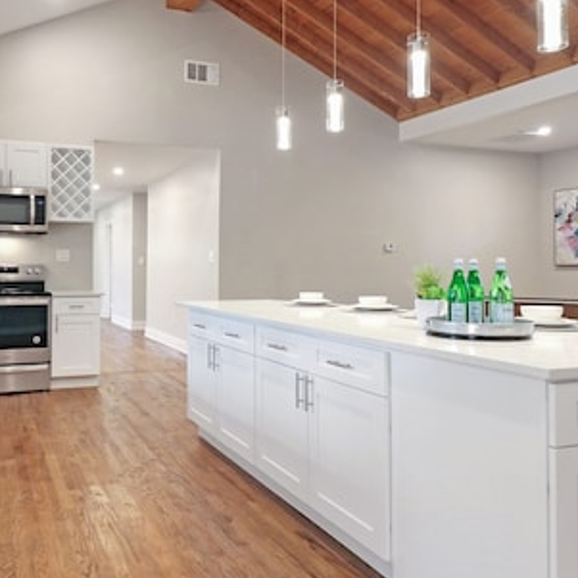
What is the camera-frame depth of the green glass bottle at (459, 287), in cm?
209.7
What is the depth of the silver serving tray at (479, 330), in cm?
195.7
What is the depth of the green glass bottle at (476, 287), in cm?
206.1
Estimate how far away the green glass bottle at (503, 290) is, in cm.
203.3
